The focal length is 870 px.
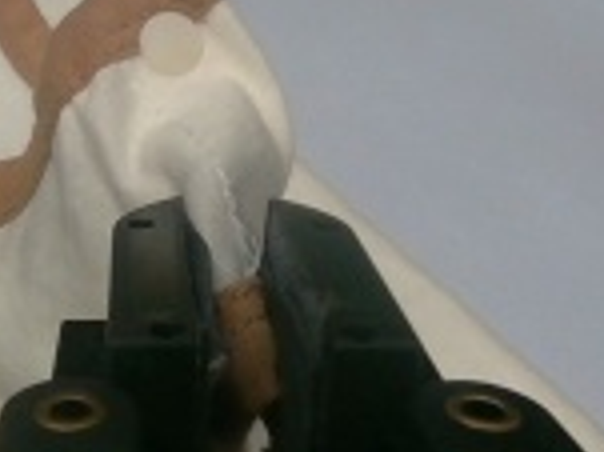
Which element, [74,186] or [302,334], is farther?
[74,186]

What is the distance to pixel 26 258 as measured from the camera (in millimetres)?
156

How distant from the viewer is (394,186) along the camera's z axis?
28.3 cm

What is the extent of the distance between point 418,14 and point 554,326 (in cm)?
14.0

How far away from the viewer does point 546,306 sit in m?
0.265

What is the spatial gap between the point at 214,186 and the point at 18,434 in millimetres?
50

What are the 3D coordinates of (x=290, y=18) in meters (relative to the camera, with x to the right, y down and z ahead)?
(-0.006, -0.077, 0.328)

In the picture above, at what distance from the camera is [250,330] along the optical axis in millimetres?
94

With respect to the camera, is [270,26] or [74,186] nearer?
[74,186]

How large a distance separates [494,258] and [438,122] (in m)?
0.057

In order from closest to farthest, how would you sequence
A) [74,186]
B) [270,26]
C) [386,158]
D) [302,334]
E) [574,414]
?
[302,334], [74,186], [574,414], [386,158], [270,26]

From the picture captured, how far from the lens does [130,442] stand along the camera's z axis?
0.066 m

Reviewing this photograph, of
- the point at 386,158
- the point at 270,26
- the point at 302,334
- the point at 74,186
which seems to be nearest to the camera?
the point at 302,334

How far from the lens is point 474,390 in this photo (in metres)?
0.077

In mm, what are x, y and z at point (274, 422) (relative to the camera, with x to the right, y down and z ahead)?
(-3, 20, 90)

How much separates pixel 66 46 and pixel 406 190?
0.169 metres

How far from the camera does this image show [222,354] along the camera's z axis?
91 millimetres

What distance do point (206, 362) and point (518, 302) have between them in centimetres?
19.4

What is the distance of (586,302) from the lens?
0.883 feet

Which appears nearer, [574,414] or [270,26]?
[574,414]

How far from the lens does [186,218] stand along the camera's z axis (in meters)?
0.105

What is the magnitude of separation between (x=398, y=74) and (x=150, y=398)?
25.7 cm

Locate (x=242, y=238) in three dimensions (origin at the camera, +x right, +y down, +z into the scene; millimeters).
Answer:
(-8, 1, 106)
